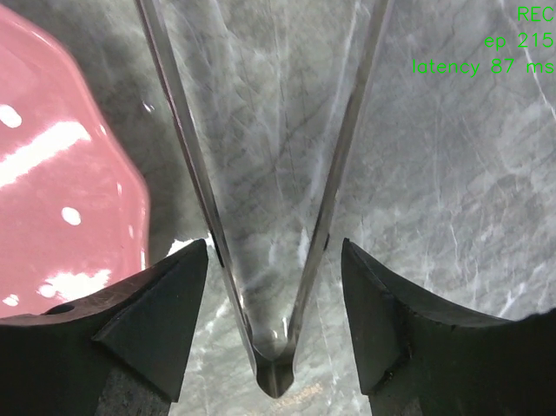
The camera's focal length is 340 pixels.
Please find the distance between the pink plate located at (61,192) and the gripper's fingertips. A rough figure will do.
~9 cm
